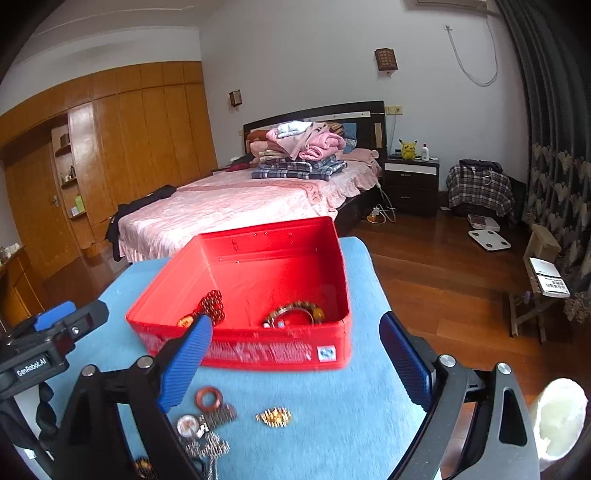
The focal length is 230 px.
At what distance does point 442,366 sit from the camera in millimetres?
60

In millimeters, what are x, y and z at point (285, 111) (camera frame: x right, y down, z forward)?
(-127, -1720, 2408)

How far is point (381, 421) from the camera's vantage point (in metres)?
0.139

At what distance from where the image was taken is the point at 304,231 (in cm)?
37.1

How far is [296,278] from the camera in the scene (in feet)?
1.118

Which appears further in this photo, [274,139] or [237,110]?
[237,110]

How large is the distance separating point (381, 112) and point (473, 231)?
1388mm

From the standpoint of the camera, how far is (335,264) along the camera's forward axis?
30.1 cm

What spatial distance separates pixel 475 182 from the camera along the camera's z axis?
136.6 cm

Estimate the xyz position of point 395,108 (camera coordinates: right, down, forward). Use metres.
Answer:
(0.963, -1.384, 1.708)

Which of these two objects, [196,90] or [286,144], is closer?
[286,144]

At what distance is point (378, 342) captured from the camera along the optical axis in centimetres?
21.5

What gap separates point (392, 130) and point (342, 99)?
0.625 metres

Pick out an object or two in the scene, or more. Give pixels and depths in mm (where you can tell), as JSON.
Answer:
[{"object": "blue table", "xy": [332, 399], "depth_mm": 168}, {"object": "small wooden stool", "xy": [536, 295]}, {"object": "red-brown ring", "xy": [209, 399]}, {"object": "red box", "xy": [207, 258], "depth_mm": 405}, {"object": "brown bead bracelet", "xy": [296, 312]}, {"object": "silver watch", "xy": [190, 425], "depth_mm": 144}]

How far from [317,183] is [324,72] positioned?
1.717 meters

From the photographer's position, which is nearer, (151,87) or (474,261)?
(474,261)

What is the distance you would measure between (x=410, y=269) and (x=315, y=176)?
2.506ft

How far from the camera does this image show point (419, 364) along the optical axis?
0.214ft
